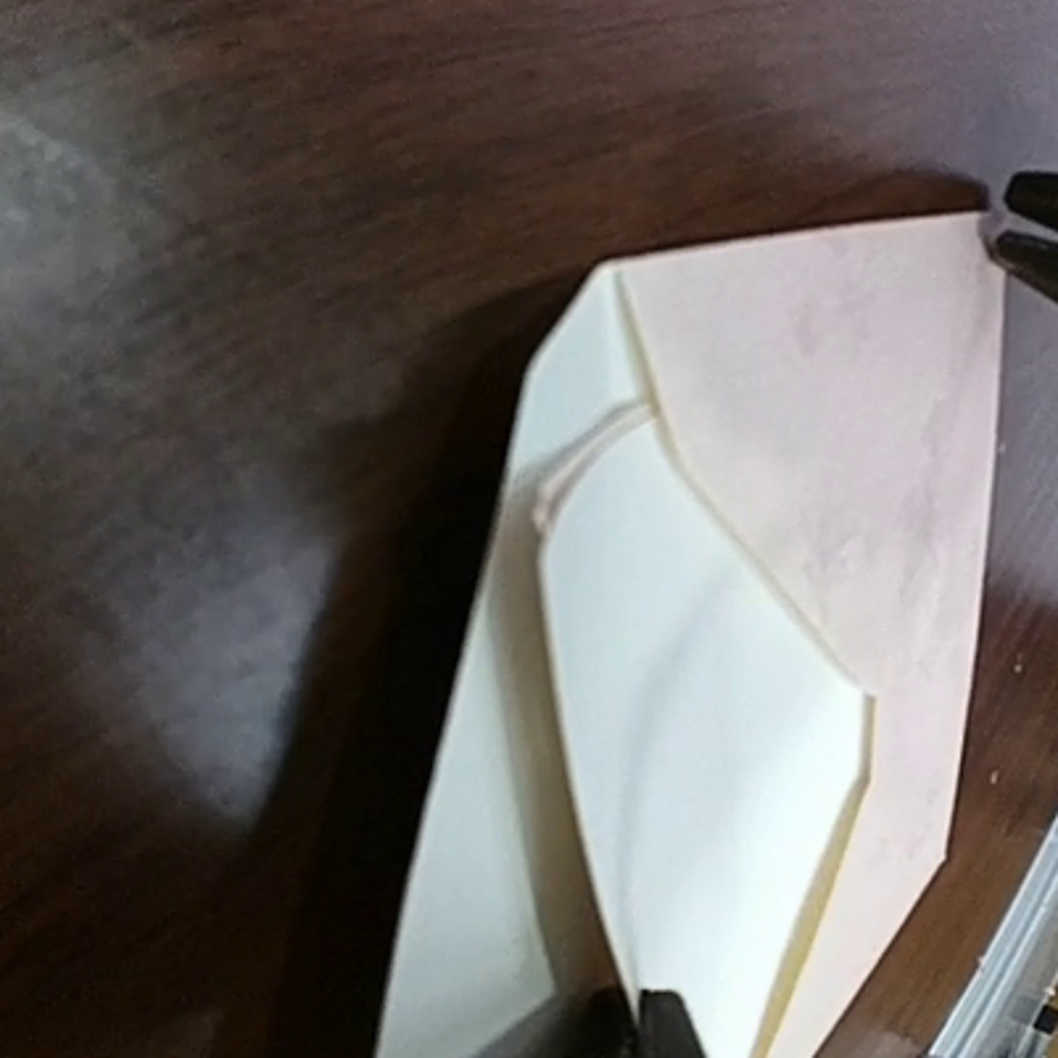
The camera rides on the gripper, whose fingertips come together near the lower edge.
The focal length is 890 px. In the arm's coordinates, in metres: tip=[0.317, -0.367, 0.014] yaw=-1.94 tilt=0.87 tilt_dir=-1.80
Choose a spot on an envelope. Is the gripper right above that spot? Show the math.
Envelope: pixel (695, 790)
Where the gripper would land: (571, 987)
Error right in the image ~ 0.020 m
Error up in the image ~ 0.021 m
Image right, in the arm's axes = (cos(yaw), sin(yaw)) = (cos(-1.94), sin(-1.94)) = (-0.361, -0.933)
Image up, in the arm's axes = (-sin(yaw), cos(yaw)) = (0.933, -0.361)
Move = error right * image right + error up * image up = 0.020 * (-0.361, -0.933) + 0.021 * (0.933, -0.361) = (0.012, -0.026) m
New position = tip + move = (0.317, -0.367) + (0.012, -0.026) = (0.329, -0.393) m
Length of the move = sqrt(0.012**2 + (-0.026)**2) = 0.029 m
Lined up (within 0.02 m)? 0.029 >= 0.02, so no
